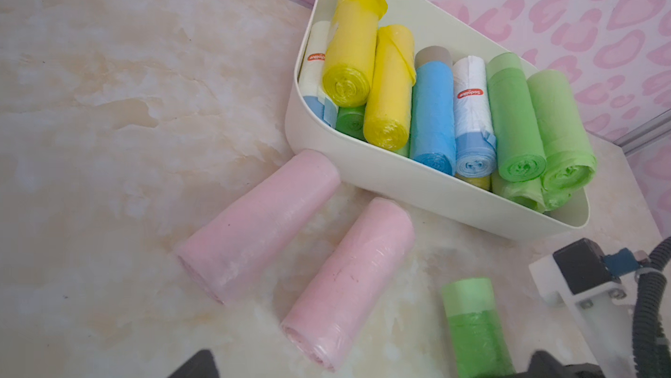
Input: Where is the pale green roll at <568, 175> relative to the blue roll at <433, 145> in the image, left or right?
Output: right
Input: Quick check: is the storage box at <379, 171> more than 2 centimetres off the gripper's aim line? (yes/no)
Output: yes
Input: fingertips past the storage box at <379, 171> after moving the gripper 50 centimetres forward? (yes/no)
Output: yes
